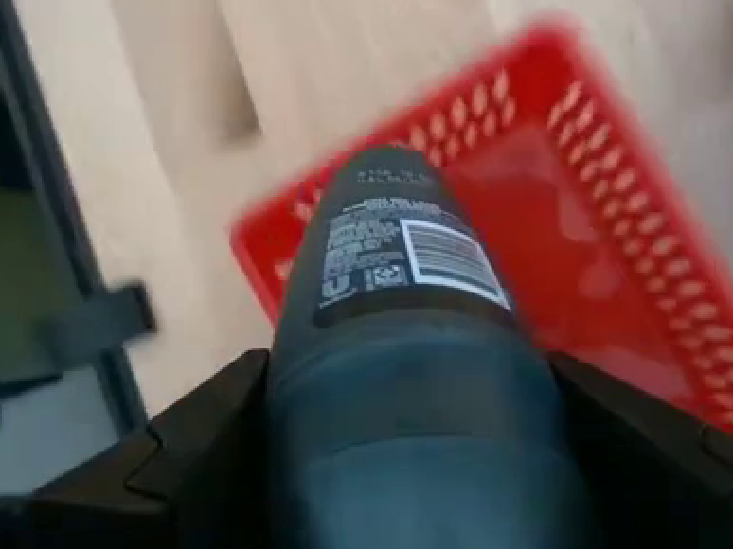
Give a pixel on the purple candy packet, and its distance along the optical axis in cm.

no purple candy packet in this image

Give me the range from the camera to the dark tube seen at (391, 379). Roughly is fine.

8 cm

